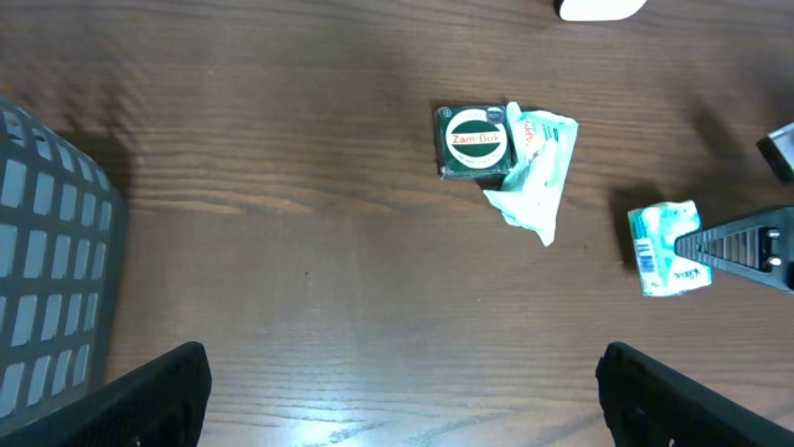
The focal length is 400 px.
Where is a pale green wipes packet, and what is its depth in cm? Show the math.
Location: (674, 275)
Endpoints: (660, 204), (679, 293)
Span in the image = sqrt((679 - 660)**2 + (293 - 204)**2) = 91 px
Physical span ~ 8.0 cm
Distance from the camera = focal length * physical span / span in the image = 400 * 8.0 / 91 = 35.2 cm
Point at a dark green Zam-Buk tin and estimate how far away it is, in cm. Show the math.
Location: (475, 147)
Endpoints: (438, 143), (509, 140)
Span in the image = sqrt((509 - 438)**2 + (143 - 140)**2) = 71 px
Physical span ~ 6.4 cm
Distance from the camera = focal length * physical span / span in the image = 400 * 6.4 / 71 = 36.1 cm
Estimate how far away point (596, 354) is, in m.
0.367
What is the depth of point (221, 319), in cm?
34.1
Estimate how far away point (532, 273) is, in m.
0.374
